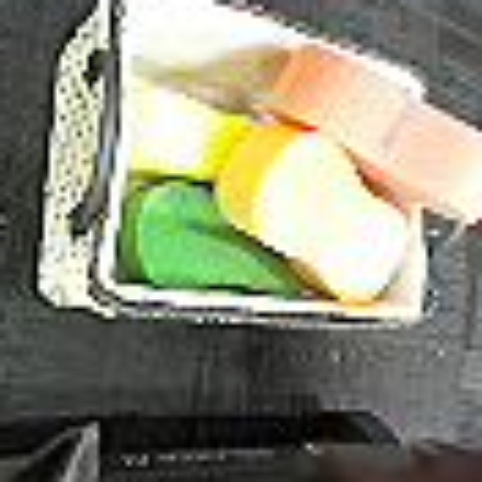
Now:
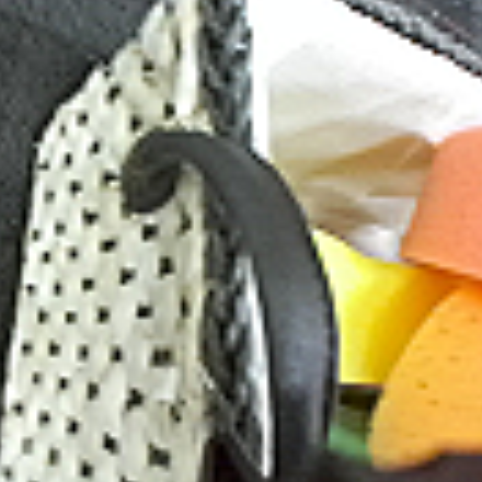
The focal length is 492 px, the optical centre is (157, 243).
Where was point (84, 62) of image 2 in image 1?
[80, 8]
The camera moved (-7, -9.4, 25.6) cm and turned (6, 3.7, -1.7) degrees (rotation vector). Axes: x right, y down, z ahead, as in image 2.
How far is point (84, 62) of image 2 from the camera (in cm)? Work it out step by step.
Same point in image 1: (80, 8)
Lens distortion: small
With the camera's turn undone = (80, 8) rotated by (-6, -3.7, 1.7) degrees = (57, 64)
Disparity in x = 57 − 84 = -27 px
Pixels from centre = 57 − 157 = -100 px
Depth = (focal length × move right − pixels from centre × move ahead) ÷ disparity = (492 × (-7) − (-100) × 25.6) ÷ (-27) = (-3444 − (-2560)) ÷ (-27) = -884 ÷ (-27) = 32.7 cm
